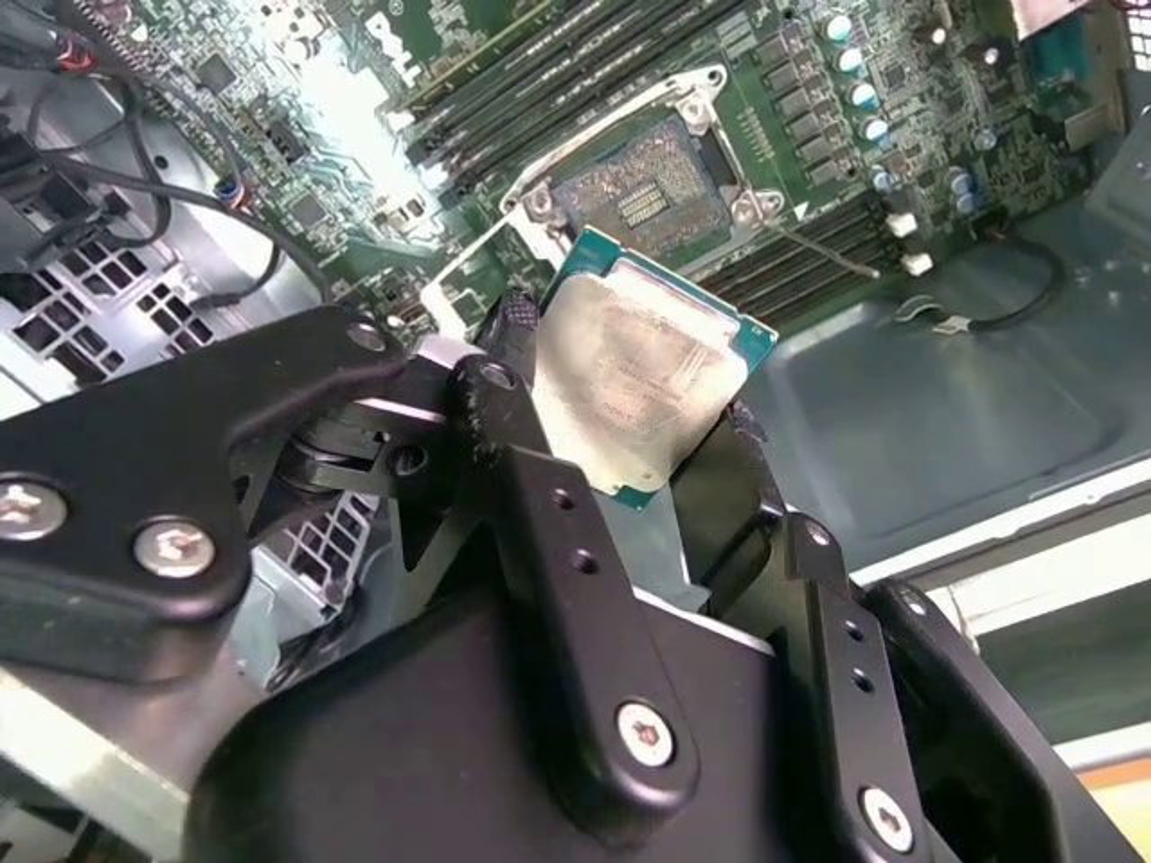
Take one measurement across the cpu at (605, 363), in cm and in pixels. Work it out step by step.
Actual size ~ 4.3 cm
Edge pixels: (537, 324), (713, 425)
Size in the image = sqrt((713 - 537)**2 + (425 - 324)**2) = 203 px
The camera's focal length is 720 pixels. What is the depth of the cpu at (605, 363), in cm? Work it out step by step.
Depth = focal length * actual size / size in the image = 720 * 4.3 / 203 = 15.3 cm
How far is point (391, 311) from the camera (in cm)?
32.7
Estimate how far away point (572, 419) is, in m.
0.149
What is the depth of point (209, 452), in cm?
7.1
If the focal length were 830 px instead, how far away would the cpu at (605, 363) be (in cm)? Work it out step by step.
Depth = focal length * actual size / size in the image = 830 * 4.3 / 203 = 17.6 cm
